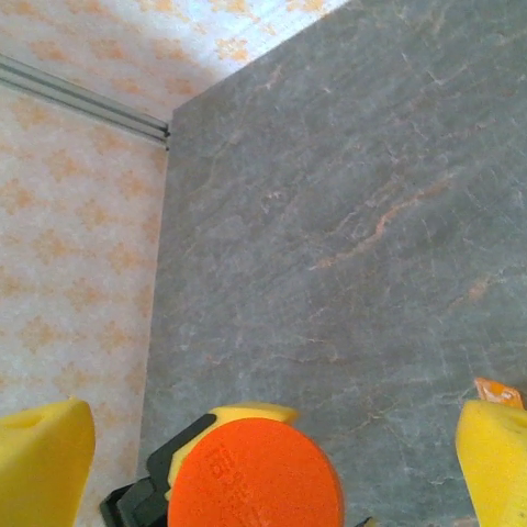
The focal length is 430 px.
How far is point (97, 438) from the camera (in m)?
0.735
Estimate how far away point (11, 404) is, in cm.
65.6
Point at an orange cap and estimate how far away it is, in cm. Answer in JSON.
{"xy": [254, 472], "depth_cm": 12.5}
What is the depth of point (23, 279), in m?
0.677
